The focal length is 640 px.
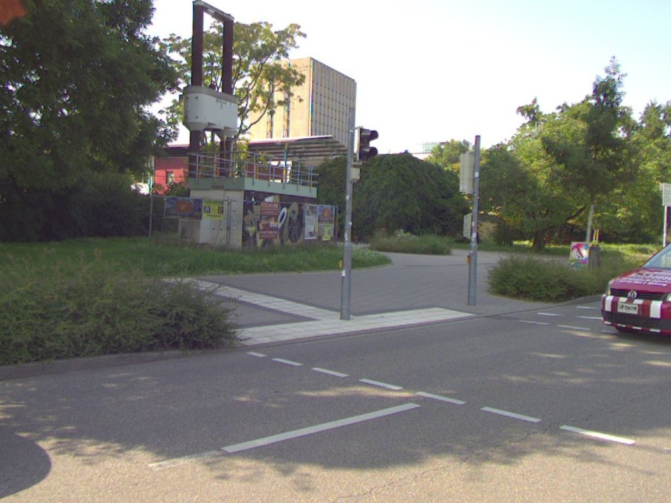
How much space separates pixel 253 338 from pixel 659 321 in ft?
19.4

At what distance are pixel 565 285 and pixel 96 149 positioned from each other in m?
12.0

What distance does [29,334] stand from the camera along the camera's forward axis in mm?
6303

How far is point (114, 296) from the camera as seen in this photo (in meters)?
7.20

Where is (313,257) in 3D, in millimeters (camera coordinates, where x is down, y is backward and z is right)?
(179, -19885, -740)

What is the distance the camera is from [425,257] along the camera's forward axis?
26707mm

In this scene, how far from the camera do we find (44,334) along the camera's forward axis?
6549 mm

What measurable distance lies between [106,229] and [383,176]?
2072 centimetres

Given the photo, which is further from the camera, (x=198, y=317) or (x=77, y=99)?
(x=77, y=99)

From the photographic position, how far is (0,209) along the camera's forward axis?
20660 millimetres

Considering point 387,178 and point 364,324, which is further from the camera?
point 387,178

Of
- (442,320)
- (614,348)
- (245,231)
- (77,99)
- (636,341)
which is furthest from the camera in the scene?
(245,231)

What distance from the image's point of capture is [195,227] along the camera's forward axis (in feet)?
71.4

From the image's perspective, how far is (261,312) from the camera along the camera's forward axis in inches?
428

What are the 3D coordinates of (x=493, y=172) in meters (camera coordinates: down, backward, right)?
(-4.37, -37.98, 8.90)

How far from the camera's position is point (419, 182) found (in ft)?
142

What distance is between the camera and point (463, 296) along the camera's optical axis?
14.6 meters

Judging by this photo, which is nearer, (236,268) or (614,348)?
(614,348)

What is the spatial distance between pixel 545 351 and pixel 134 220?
74.2 feet

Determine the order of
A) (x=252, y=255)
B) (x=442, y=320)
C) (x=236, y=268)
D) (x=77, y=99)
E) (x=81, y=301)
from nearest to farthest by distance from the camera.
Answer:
(x=81, y=301) → (x=442, y=320) → (x=77, y=99) → (x=236, y=268) → (x=252, y=255)

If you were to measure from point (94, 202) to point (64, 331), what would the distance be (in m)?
21.7

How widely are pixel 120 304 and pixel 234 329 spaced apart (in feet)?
5.16

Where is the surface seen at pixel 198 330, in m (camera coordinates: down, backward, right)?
(0.97, -7.92, -1.73)
